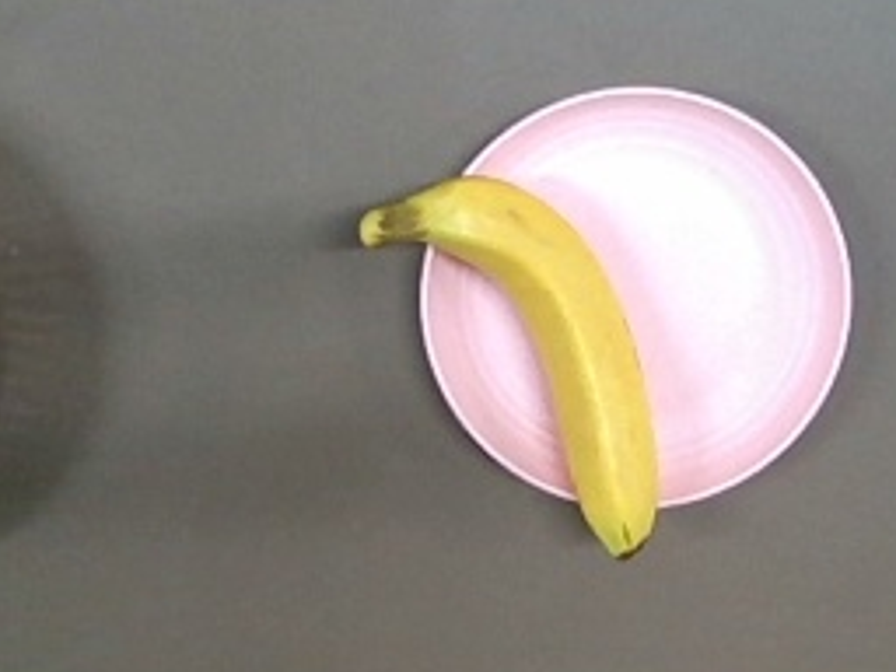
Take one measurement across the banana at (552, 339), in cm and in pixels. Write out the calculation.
Actual size ~ 16.6 cm
Edges: (430, 185), (656, 471)
Size in pixels = sqrt((656 - 430)**2 + (471 - 185)**2) = 365 px
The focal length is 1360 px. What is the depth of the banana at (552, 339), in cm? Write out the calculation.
Depth = focal length * actual size / size in pixels = 1360 * 16.6 / 365 = 61.9 cm
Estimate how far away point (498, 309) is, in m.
0.635
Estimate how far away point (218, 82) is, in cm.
62.8
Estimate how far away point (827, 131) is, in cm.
62.9
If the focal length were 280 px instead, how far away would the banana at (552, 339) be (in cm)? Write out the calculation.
Depth = focal length * actual size / size in pixels = 280 * 16.6 / 365 = 12.7 cm
